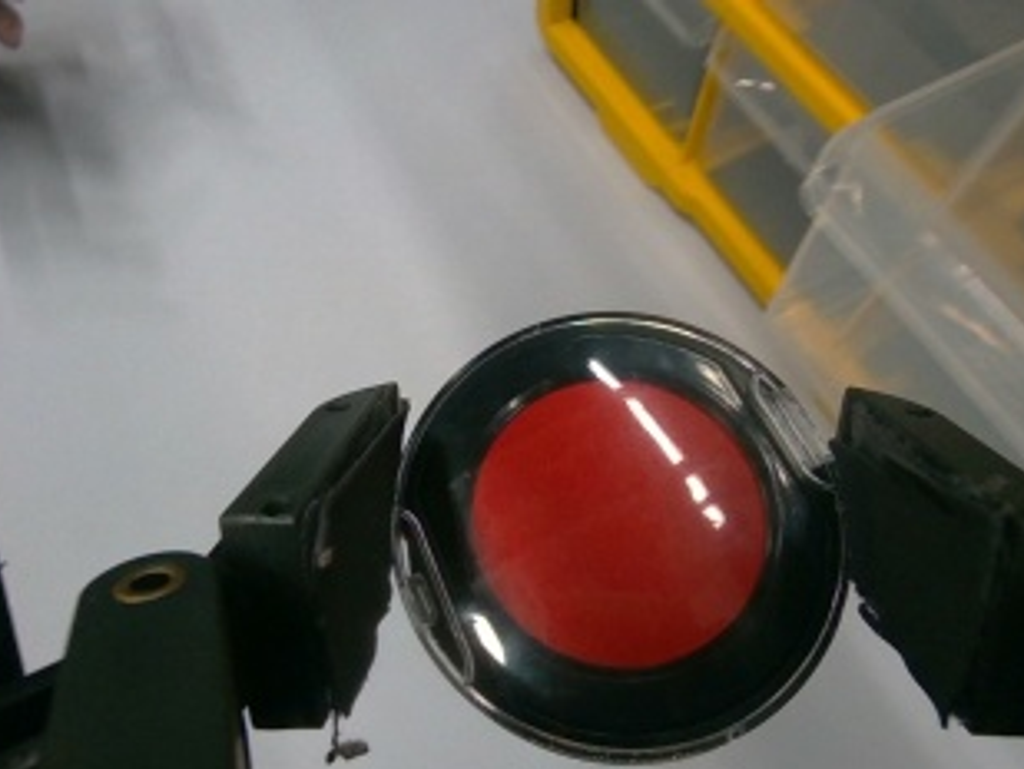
- Jaw opening for the round red-centred disc? No need to be exact. Tell me briefly.
- Measured across, the round red-centred disc comes to 0.03 metres.
- What's the z-distance of the round red-centred disc from the camera? No need to be exact. Answer in a sentence.
- The distance from the camera to the round red-centred disc comes out to 0.08 metres.
